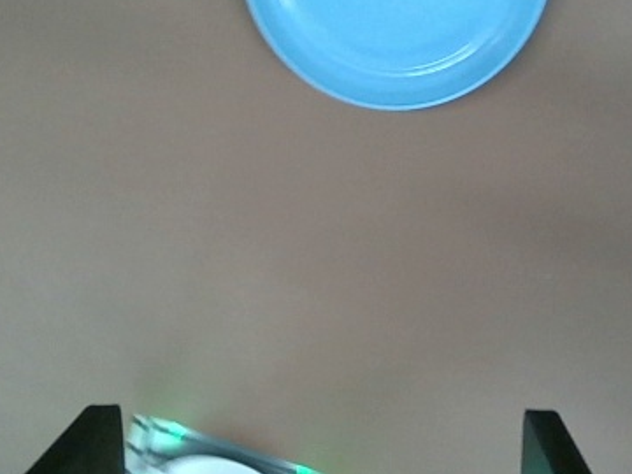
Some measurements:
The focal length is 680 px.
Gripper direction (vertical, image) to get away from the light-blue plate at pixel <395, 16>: down.
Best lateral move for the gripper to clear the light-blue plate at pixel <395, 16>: left.
